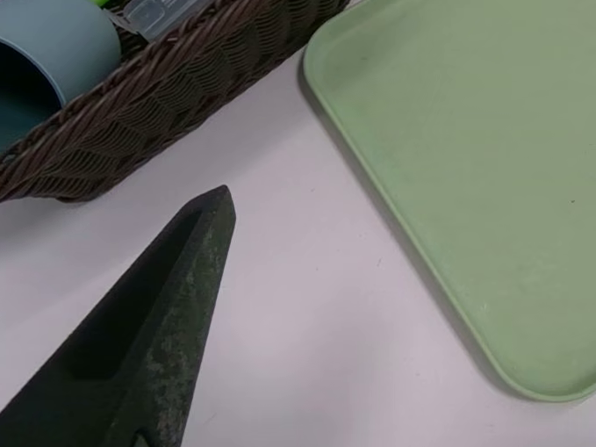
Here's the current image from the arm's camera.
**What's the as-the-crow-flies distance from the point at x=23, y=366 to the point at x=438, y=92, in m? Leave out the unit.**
0.300

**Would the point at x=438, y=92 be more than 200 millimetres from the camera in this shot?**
yes

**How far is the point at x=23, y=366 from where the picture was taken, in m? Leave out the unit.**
0.371

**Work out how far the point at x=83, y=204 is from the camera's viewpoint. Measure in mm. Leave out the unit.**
395

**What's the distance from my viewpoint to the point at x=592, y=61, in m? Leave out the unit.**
0.314

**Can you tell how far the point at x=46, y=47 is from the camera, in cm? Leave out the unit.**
30.1

